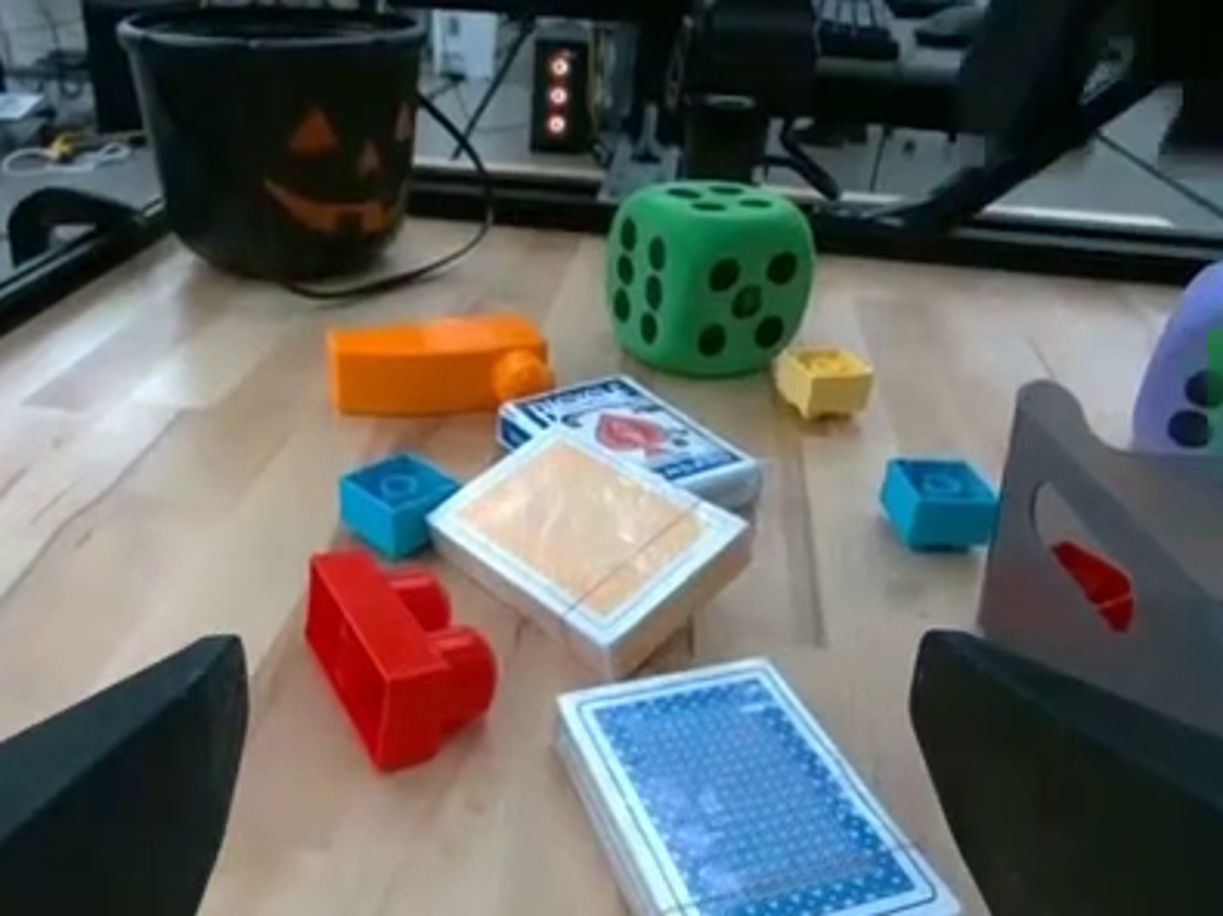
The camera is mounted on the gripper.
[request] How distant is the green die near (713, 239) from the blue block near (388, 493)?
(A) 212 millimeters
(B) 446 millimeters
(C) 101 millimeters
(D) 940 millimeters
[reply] (A) 212 millimeters
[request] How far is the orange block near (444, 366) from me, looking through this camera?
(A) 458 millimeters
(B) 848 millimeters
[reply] (A) 458 millimeters
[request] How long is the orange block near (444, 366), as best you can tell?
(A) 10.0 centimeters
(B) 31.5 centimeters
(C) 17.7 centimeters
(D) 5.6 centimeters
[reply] (A) 10.0 centimeters
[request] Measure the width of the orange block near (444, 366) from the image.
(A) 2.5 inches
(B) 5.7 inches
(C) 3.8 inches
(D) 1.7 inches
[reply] (D) 1.7 inches
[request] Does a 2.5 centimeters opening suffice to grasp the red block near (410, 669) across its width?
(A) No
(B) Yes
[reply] (A) No
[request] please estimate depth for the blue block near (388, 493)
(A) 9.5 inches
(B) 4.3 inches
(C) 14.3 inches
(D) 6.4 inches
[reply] (C) 14.3 inches
